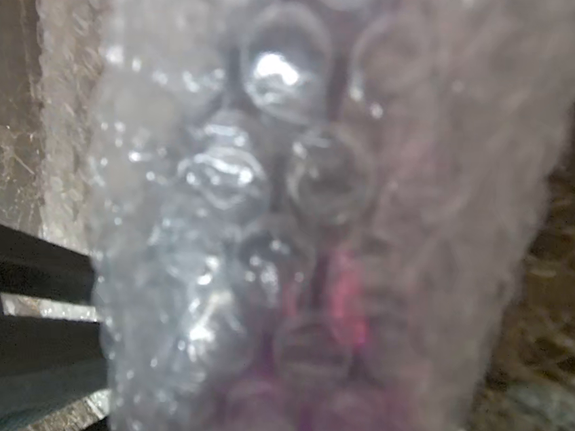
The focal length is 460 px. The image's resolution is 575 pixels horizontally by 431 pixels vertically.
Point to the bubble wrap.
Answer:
[297, 125]

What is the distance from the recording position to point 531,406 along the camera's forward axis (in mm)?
95

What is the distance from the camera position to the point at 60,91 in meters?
0.17

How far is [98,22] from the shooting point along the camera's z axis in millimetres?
144

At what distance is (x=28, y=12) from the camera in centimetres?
16.6

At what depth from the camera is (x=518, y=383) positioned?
3.76 inches

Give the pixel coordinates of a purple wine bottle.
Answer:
(332, 408)

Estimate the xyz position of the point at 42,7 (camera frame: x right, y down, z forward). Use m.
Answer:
(-0.090, -0.071, 0.160)

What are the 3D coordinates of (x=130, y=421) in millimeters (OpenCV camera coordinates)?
(-25, 31, 76)

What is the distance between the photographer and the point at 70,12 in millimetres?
151

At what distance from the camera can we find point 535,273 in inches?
3.46

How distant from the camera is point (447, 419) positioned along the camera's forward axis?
3.28 inches
